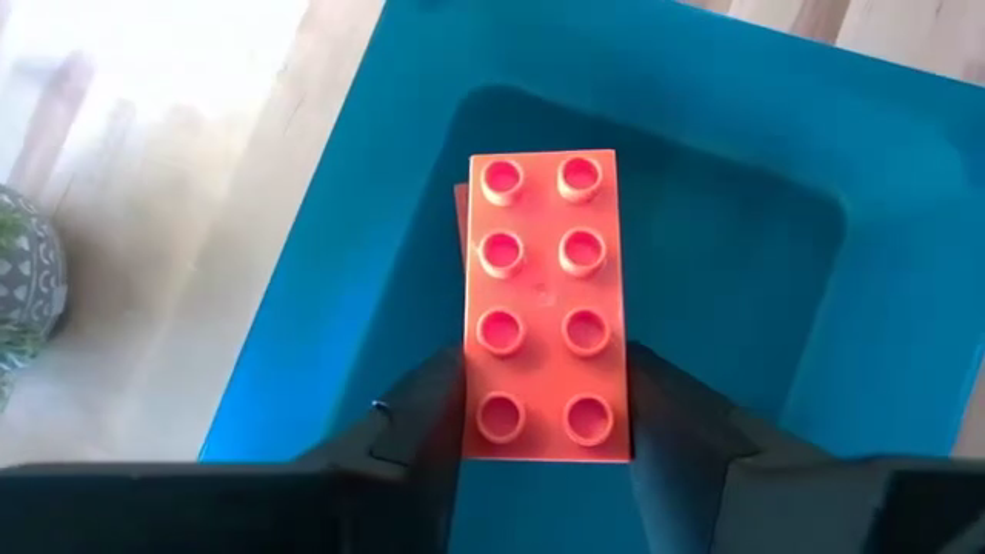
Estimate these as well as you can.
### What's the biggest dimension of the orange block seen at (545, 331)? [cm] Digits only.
6.2

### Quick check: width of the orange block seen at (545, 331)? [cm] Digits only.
3.1

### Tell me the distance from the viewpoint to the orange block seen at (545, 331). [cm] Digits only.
9.8

